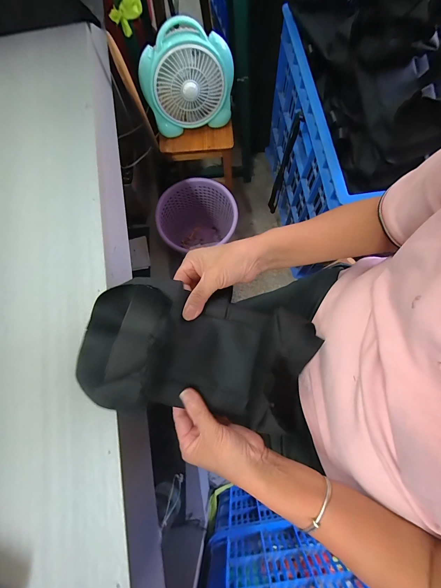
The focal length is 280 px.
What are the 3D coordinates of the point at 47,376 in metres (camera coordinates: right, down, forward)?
(-0.230, 0.109, 0.365)

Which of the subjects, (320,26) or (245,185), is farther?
(245,185)

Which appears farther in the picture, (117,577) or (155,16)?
(155,16)

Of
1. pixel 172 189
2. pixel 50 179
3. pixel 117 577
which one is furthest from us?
pixel 172 189

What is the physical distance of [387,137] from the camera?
55.5 cm

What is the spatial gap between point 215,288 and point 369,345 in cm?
18.7

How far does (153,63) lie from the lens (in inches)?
25.97

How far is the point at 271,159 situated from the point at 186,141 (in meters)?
0.428

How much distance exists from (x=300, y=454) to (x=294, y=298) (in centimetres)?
24.0

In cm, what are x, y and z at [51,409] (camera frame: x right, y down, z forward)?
(-21.3, 14.6, 34.9)

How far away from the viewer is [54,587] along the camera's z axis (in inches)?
11.89

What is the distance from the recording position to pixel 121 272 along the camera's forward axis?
0.460 m

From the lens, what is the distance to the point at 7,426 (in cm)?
34.8

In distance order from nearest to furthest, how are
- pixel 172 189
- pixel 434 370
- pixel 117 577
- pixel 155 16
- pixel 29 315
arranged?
pixel 434 370 → pixel 117 577 → pixel 29 315 → pixel 172 189 → pixel 155 16

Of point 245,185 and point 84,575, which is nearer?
point 84,575

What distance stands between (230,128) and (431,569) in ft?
3.165

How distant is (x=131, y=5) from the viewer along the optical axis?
638 mm

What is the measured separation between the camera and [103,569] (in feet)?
0.996

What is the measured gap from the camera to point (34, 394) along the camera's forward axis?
0.359 m

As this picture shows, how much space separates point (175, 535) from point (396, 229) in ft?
2.866

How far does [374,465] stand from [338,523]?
71 mm

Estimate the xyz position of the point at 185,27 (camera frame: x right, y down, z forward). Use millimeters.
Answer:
(-82, -618, 640)

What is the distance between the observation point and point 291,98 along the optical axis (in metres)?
0.810
